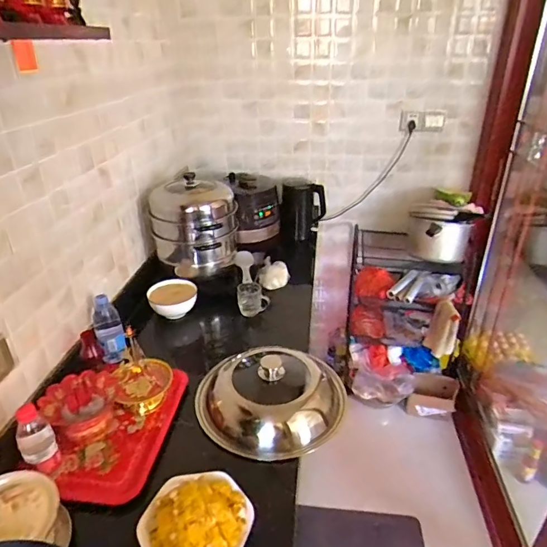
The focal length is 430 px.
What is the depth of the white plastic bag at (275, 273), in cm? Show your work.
Edges: (268, 256), (268, 290)
Real span ≈ 12.7 cm
Apparent span = 290 - 256 = 34 px
Depth = focal length * real span / apparent span = 430 * 12.7 / 34 = 160.6 cm
